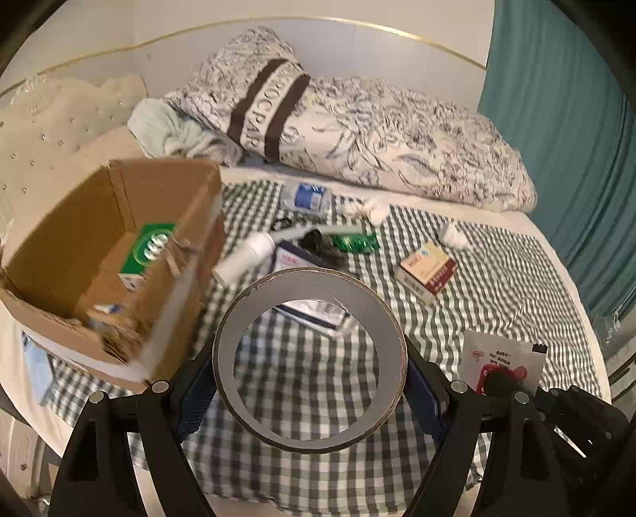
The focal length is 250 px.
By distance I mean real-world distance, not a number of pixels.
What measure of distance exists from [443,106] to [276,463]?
1048 mm

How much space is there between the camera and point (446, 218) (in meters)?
0.52

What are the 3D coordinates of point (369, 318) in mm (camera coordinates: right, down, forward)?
(30, 23, 118)

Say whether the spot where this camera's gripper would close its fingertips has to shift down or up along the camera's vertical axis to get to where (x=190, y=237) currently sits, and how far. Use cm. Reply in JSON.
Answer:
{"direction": "up", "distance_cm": 6.7}

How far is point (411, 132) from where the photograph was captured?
0.51 metres

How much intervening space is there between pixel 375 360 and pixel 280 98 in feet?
1.80

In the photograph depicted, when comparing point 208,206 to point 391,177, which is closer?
point 208,206

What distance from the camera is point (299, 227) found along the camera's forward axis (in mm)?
437

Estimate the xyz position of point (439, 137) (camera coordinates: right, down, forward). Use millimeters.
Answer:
(374, -390, 554)

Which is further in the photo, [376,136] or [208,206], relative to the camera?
[376,136]

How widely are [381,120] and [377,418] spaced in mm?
626

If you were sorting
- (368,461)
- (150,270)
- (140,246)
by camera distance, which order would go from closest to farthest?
(150,270) → (368,461) → (140,246)

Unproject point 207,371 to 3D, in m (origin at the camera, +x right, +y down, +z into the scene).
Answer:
(-0.041, 0.039, 0.086)

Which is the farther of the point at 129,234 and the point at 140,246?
the point at 129,234

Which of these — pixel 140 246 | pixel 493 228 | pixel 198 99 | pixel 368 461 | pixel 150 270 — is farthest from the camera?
pixel 493 228

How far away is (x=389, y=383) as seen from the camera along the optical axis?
3.81 inches

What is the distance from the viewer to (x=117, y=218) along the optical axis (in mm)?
329

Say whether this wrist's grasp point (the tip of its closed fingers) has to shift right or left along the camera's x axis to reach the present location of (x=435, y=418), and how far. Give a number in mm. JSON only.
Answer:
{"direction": "right", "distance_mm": 42}

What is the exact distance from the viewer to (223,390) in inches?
3.28

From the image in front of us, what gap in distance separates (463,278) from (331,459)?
36.4 cm

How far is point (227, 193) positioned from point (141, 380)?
1.372 ft

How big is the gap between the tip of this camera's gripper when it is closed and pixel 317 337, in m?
0.16

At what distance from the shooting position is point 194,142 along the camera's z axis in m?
0.53

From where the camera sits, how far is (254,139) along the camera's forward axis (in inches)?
19.22

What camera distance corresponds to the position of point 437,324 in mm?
310

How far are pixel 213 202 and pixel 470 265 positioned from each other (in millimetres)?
462

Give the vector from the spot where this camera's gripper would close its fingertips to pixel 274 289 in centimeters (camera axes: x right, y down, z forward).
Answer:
(-1.6, -2.7, -1.7)
